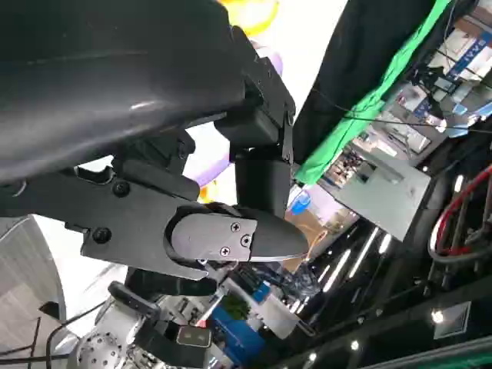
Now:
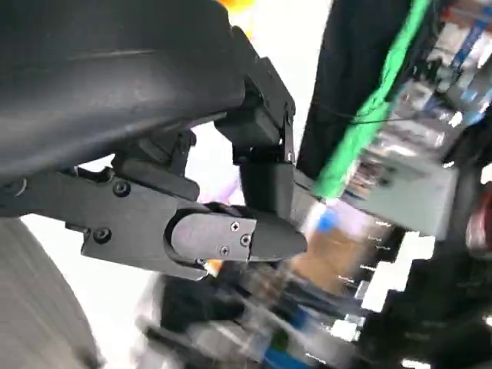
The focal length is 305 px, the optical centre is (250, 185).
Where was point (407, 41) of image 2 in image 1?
[417, 42]
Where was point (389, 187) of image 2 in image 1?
[366, 183]
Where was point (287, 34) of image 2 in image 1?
[304, 20]
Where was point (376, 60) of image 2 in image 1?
[382, 59]
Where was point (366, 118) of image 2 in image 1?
[360, 113]
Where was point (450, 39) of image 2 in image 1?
[454, 46]
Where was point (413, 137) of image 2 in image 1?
[399, 136]
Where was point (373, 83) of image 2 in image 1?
[375, 81]
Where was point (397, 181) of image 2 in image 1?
[375, 178]
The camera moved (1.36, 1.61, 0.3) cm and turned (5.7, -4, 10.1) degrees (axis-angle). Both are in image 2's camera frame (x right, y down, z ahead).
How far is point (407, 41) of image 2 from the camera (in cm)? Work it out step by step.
Same point in image 1: (417, 42)
Lens distortion: small
Without the rotation = (417, 42) rotated by (-5.7, 4, -10.1) degrees = (412, 45)
Shift in x = 412 - 407 = 5 px, too small to triangulate
Estimated depth ~ 77.2 cm
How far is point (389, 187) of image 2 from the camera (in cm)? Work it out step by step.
Same point in image 1: (366, 183)
Lens distortion: small
Without the rotation = (366, 183) rotated by (-5.7, 4, -10.1) degrees = (392, 191)
Shift in y = 191 - 187 = 4 px, too small to triangulate
Estimated depth ~ 135.3 cm
